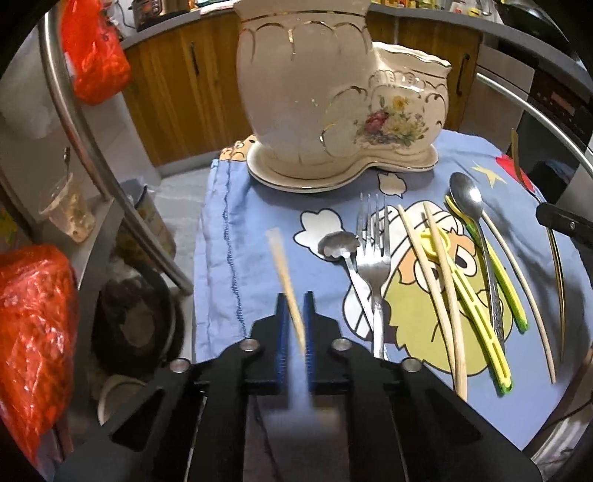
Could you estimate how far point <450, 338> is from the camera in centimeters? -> Maybe 10.6 cm.
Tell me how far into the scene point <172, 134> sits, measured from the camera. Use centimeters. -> Point <172, 134> sits about 85.8 cm away.
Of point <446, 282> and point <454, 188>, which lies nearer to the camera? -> Point <446, 282> is nearer.
